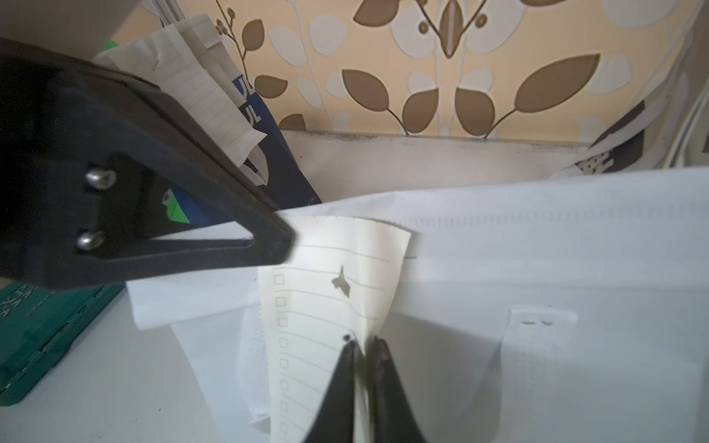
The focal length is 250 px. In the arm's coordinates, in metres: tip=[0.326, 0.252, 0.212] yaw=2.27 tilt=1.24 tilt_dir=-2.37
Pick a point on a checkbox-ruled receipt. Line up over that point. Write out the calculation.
Checkbox-ruled receipt: at (328, 292)
Where the gripper would land: (361, 358)
Offset right in the picture ≈ -0.015 m
Offset up in the picture ≈ 0.027 m
Picture right, in the arm's axes = (cos(yaw), sin(yaw)) = (cos(2.27), sin(2.27)) = (-0.644, 0.765)
Picture up, in the arm's axes = (-sin(yaw), cos(yaw)) = (-0.765, -0.644)
Move = offset right × picture right + offset up × picture up = -0.015 × (-0.644, 0.765) + 0.027 × (-0.765, -0.644) = (-0.011, -0.029) m
Target = tip + move = (0.326, 0.252) + (-0.011, -0.029) = (0.315, 0.223) m
Distance to move = √((-0.011)² + (-0.029)²) = 0.031 m
Lined up before the move (within 0.02 m)? 0.031 ≥ 0.02, so no
